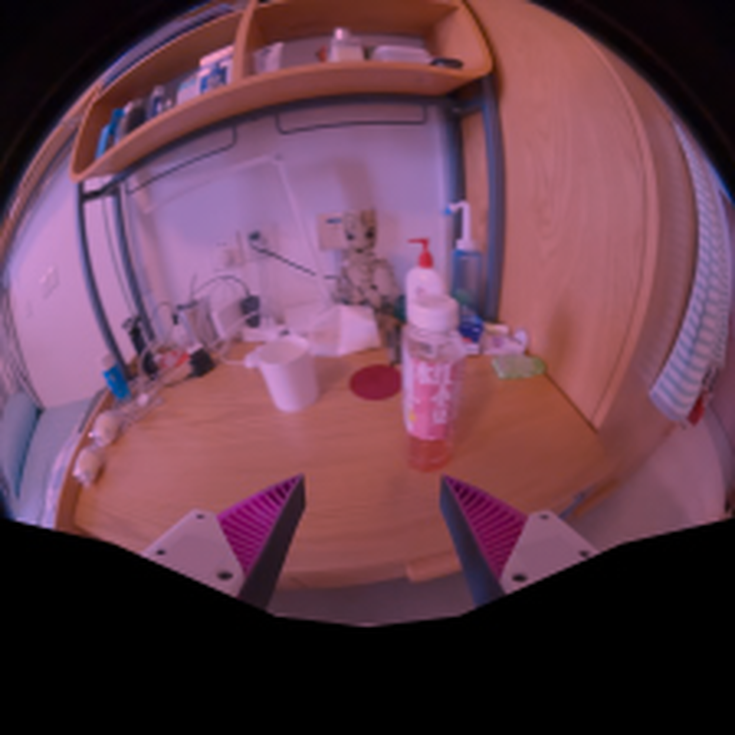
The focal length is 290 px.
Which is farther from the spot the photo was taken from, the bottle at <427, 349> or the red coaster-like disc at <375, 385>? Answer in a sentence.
For the bottle at <427, 349> versus the red coaster-like disc at <375, 385>, the deeper object is the red coaster-like disc.

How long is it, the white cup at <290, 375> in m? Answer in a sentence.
The object referred to as the white cup at <290, 375> is roughly 0.12 m long.

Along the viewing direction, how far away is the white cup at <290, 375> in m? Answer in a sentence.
Along the camera's viewing axis, the white cup at <290, 375> is 0.38 m out.

